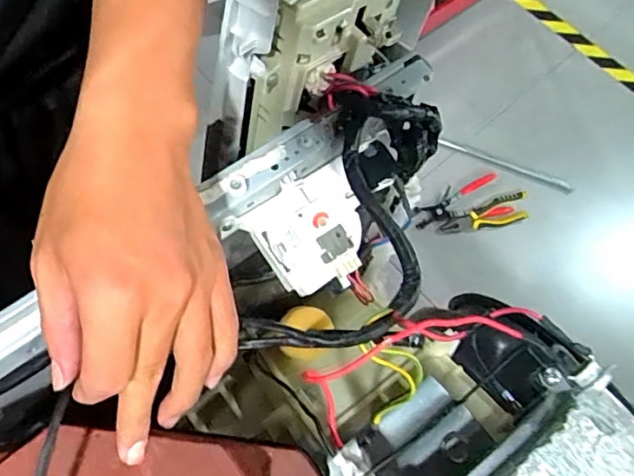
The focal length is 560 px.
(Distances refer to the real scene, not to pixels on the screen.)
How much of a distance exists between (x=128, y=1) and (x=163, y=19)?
0.054 ft

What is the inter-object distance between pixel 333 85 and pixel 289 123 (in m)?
0.039

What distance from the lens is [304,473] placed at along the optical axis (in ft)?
0.969

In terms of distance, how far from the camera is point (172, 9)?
10.02 inches

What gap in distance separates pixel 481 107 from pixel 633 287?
1.323 feet

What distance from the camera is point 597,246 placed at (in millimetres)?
891

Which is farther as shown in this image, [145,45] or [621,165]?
[621,165]

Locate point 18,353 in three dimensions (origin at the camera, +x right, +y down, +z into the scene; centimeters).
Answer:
(-15.5, 6.0, 29.0)

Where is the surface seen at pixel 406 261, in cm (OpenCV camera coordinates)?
(4.9, 1.3, 30.5)

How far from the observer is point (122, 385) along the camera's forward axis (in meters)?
0.240

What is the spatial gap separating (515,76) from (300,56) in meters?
0.764

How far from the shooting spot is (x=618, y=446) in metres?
0.262

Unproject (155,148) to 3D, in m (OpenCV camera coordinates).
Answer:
(-0.071, -0.039, 0.246)

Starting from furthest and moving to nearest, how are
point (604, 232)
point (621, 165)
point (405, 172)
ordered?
point (604, 232) > point (621, 165) > point (405, 172)

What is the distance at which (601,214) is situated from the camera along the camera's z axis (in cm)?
85.9

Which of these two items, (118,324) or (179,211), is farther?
(179,211)

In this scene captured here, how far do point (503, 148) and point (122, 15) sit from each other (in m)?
0.868

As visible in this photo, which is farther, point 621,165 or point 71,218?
point 621,165

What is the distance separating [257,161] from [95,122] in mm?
105

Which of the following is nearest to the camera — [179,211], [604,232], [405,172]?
[179,211]

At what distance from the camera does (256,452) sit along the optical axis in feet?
0.977

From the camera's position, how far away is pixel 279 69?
0.326 m

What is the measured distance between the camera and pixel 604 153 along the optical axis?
82.7 cm
